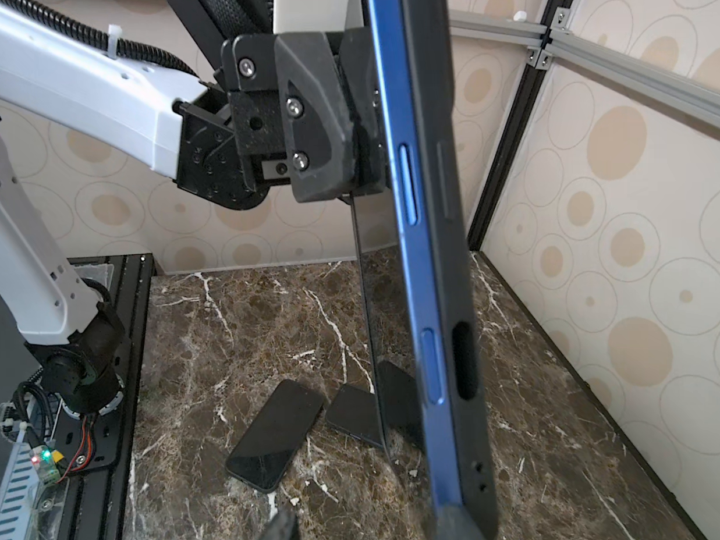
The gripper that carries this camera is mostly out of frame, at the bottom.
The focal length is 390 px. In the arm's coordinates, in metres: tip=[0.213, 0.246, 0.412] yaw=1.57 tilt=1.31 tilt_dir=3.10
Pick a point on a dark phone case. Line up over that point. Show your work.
Dark phone case: pixel (460, 296)
Going straight down, the gripper lands: below the picture
Error right in the picture ~ 0.017 m
Error up in the picture ~ 0.035 m
Picture right, in the arm's axes = (cos(yaw), sin(yaw)) = (cos(1.57), sin(1.57)) = (0.001, 1.000)
Picture up, in the arm's axes = (-sin(yaw), cos(yaw)) = (-1.000, 0.001)
Move = error right * picture right + error up * picture up = 0.017 * (0.001, 1.000) + 0.035 * (-1.000, 0.001) = (-0.035, 0.017) m
Goal = tip + move = (0.213, 0.246) + (-0.035, 0.017) = (0.178, 0.263) m
Distance to move = sqrt((-0.035)**2 + 0.017**2) = 0.039 m
Lined up before the move (within 0.02 m)? 0.039 >= 0.02, so no
